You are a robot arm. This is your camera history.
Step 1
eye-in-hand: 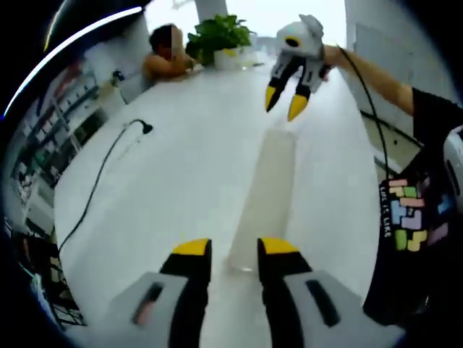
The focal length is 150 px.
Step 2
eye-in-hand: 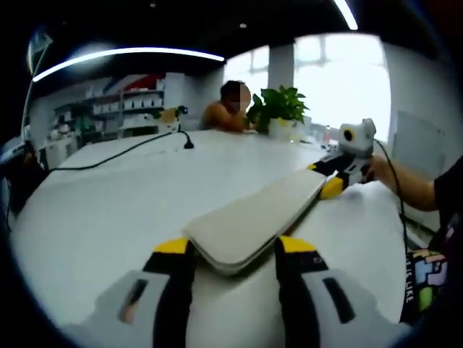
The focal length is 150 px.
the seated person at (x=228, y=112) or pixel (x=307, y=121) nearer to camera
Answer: The seated person at (x=228, y=112)
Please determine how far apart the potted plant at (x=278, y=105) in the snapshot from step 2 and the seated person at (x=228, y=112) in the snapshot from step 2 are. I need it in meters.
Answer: 0.440 m
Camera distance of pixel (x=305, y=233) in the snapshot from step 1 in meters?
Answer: 0.169 m
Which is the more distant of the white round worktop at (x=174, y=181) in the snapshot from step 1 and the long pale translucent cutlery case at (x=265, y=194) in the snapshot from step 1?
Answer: The white round worktop
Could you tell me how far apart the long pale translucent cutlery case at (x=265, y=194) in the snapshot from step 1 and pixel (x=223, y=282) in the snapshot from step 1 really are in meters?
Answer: 0.131 m
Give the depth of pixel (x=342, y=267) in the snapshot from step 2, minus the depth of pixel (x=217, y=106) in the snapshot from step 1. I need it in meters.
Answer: -0.327 m
